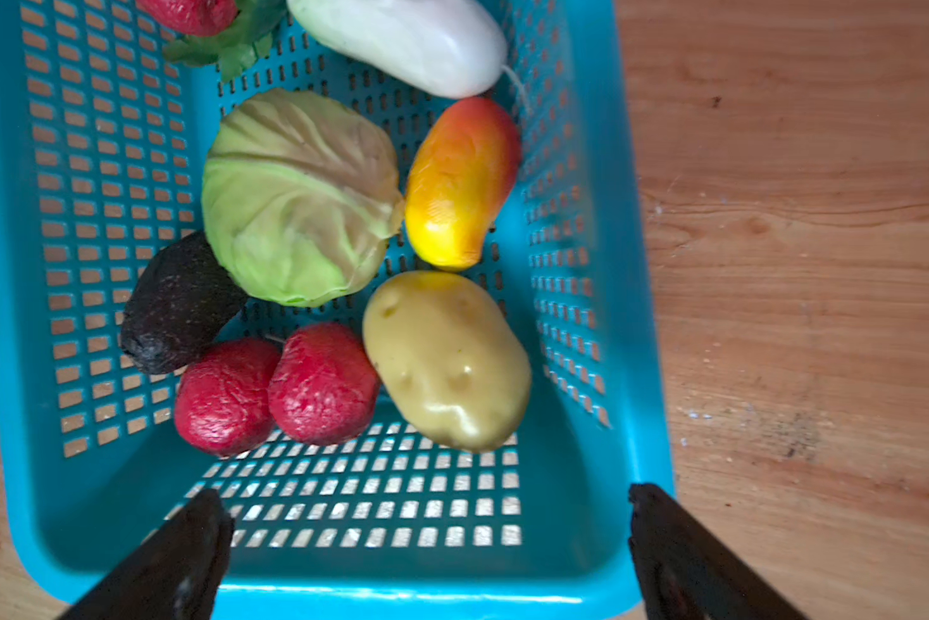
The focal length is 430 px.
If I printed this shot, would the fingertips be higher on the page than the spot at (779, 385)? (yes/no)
no
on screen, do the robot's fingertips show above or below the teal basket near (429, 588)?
above
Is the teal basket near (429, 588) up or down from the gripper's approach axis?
down
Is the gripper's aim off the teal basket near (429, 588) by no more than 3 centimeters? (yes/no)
no
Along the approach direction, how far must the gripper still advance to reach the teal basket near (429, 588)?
2 centimeters
